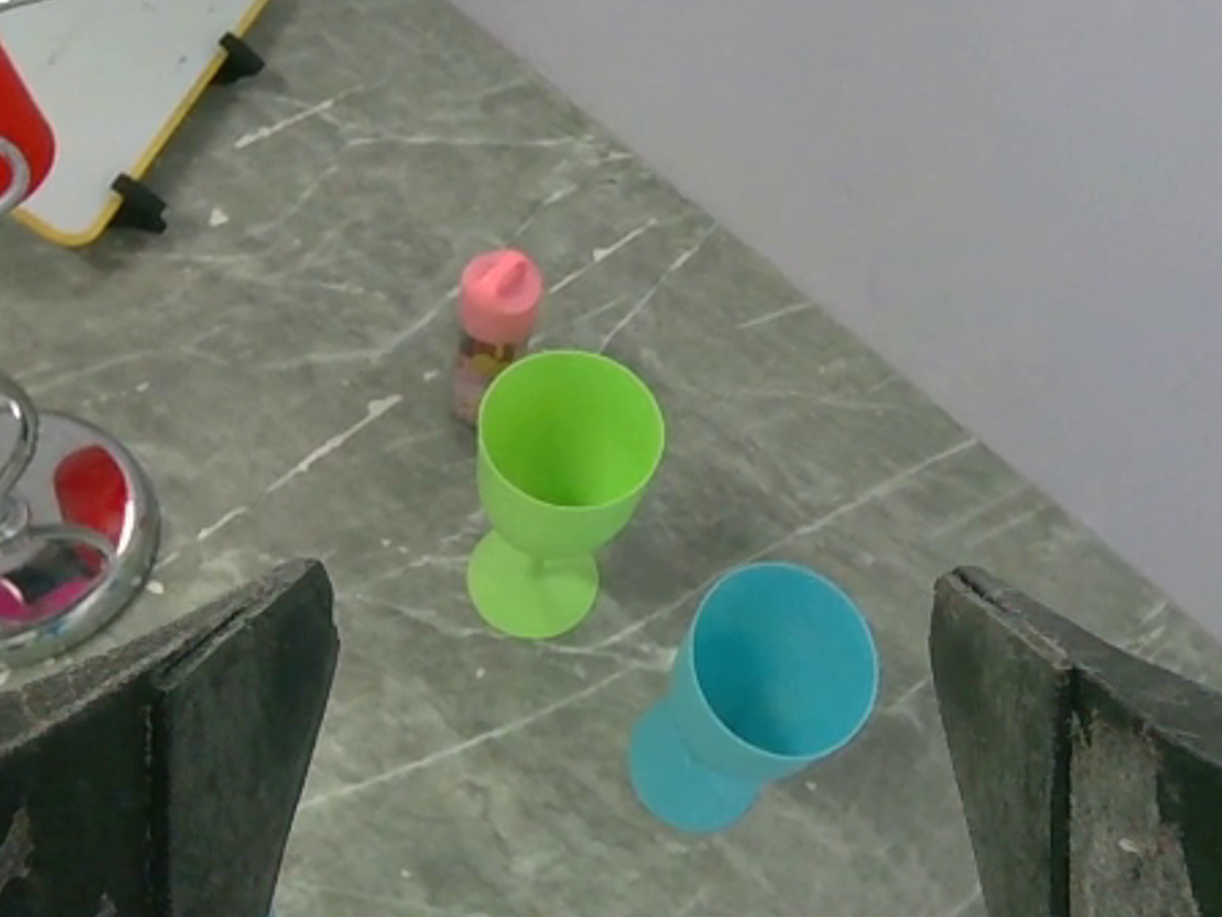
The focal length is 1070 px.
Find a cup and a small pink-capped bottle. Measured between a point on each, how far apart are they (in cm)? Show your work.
Cup: at (771, 692), depth ≈ 51.3 cm
Small pink-capped bottle: at (499, 284), depth ≈ 55.0 cm
Gap across the image ≈ 24.3 cm
Depth gap = 55.0 − 51.3 = 3.7 cm
Total distance = √(gap across the image² + depth gap²) = √(24.3² + 3.7²) = 24.6 cm
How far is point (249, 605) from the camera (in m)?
0.122
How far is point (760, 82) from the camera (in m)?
0.684
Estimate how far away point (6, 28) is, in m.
0.630
